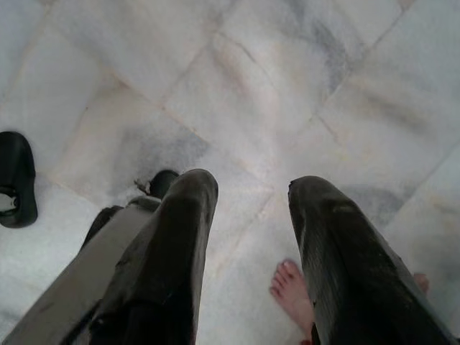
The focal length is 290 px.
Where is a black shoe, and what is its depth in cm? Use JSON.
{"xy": [14, 180], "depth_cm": 55.8}
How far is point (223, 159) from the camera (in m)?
0.660
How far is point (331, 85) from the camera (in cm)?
67.6
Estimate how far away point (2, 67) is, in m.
0.578
